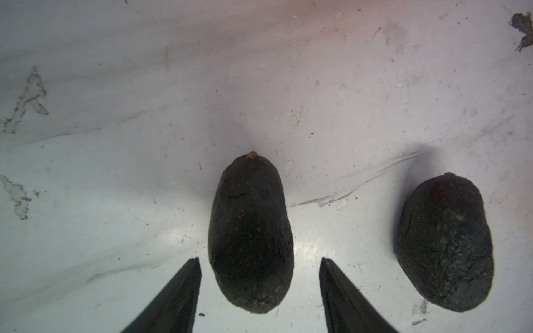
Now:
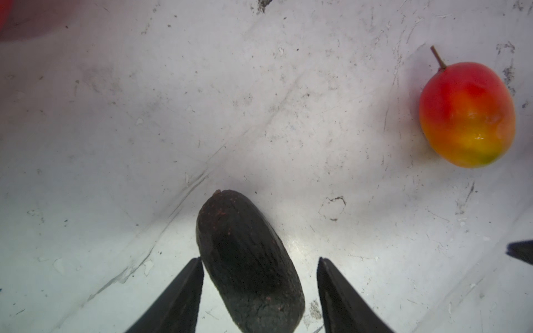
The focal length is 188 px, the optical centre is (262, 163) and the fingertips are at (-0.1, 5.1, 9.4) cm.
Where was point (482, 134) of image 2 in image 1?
out of view
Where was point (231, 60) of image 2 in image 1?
[480, 75]
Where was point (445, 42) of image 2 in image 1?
out of view
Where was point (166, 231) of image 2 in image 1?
[369, 182]
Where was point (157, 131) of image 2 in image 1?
[406, 101]
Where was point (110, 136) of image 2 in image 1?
[375, 85]
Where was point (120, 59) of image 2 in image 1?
[415, 28]
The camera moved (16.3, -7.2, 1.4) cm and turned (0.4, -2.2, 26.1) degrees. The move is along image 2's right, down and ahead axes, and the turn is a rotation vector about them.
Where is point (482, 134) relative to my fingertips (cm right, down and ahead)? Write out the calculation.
Match in image 1: out of view, so can't triangulate
Estimated depth ~ 13.0 cm
Right of the camera = (x - centre x) * depth / focal length = (482 - 262) * 13.0 / 188 = 15.2 cm
Down from the camera = (y - centre y) * depth / focal length = (134 - 163) * 13.0 / 188 = -2.0 cm
Offset = (right, down, depth) - fingertips = (15.2, -2.0, 13.0) - (-0.1, 5.1, 9.4) = (15.3, -7.1, 3.6) cm
Between the fingers? no
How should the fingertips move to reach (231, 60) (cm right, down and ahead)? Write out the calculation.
Match in image 1: (480, 75)
Lens distortion: small
Without the rotation = (480, 75) rotated by (-0.4, 2.2, -26.1) degrees = (432, -19)
Parallax in x = 432 - 231 = 201 px
Pixels from centre = 432 - 262 = 170 px
Depth = (focal length * move right - pixels from centre * move ahead) / parallax = (188 * 16.3 - 170 * 1.4) / 201 = (3064.4 - 238) / 201 = 2826.4 / 201 = 14.1 cm
Right of the camera ~ -2.3 cm
Down from the camera ~ -7.3 cm
Offset = (right, down, depth) - fingertips = (-2.3, -7.3, 14.1) - (-0.1, 5.1, 9.4) = (-2.2, -12.4, 4.7) cm
Between the fingers? no
